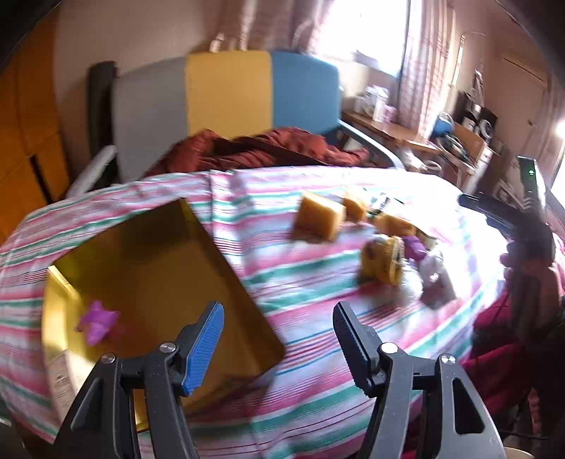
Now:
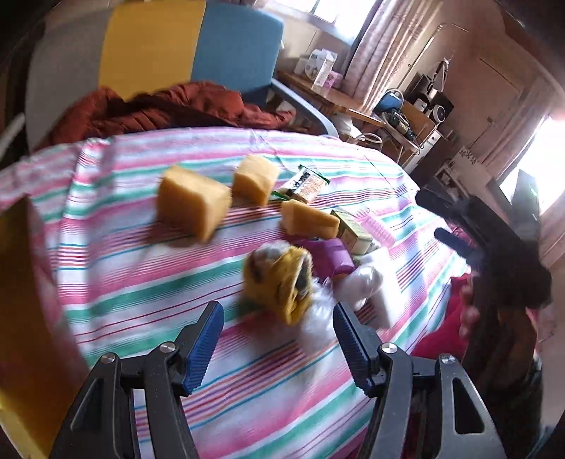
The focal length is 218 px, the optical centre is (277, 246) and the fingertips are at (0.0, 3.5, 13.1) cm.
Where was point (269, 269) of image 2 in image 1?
[378, 249]
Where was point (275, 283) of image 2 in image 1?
[382, 257]
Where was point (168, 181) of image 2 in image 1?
[307, 199]
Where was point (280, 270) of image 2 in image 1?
[385, 249]
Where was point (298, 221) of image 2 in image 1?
[389, 226]
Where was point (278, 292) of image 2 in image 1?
[384, 262]
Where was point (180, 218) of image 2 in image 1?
[313, 224]
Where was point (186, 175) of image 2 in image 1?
[316, 197]
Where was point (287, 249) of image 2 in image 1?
[387, 238]
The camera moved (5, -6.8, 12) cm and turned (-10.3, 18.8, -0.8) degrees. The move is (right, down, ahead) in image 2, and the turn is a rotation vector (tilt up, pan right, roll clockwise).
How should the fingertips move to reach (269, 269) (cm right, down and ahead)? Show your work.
Match in image 1: (378, 249)
Lens distortion: small
Corrected for the turn = (378, 249) rotated by (10.3, -18.8, 0.8) degrees = (301, 211)
Shift in y = 211 - 269 = -58 px
Pixels from centre = 211 - 246 = -35 px
Depth = (focal length * move down - pixels from centre * move ahead) / shift = (218 * (-6.8) - (-35) * 12) / (-58) = (-1482.4 - (-420)) / (-58) = -1062.4 / (-58) = 18.3 cm
Right of the camera = (x - centre x) * depth / focal length = (269 - 277) * 18.3 / 218 = -0.7 cm
Down from the camera = (y - centre y) * depth / focal length = (269 - 246) * 18.3 / 218 = 1.9 cm
From the fingertips = (right, down, depth) - fingertips = (-0.7, 1.9, 18.3) - (0.0, 3.5, 13.1) = (-0.7, -1.6, 5.2) cm
Would the fingertips close on that exact spot? no
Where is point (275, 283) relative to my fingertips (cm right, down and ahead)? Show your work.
Match in image 1: (382, 257)
Lens distortion: small
Corrected for the turn = (382, 257) rotated by (10.3, -18.8, 0.8) degrees = (304, 219)
Shift in y = 219 - 283 = -64 px
Pixels from centre = 219 - 246 = -27 px
Depth = (focal length * move down - pixels from centre * move ahead) / shift = (218 * (-6.8) - (-27) * 12) / (-64) = (-1482.4 - (-324)) / (-64) = -1158.4 / (-64) = 18.1 cm
Right of the camera = (x - centre x) * depth / focal length = (275 - 277) * 18.1 / 218 = -0.2 cm
Down from the camera = (y - centre y) * depth / focal length = (283 - 246) * 18.1 / 218 = 3.1 cm
From the fingertips = (right, down, depth) - fingertips = (-0.2, 3.1, 18.1) - (0.0, 3.5, 13.1) = (-0.2, -0.4, 5.0) cm
Would the fingertips close on that exact spot? no
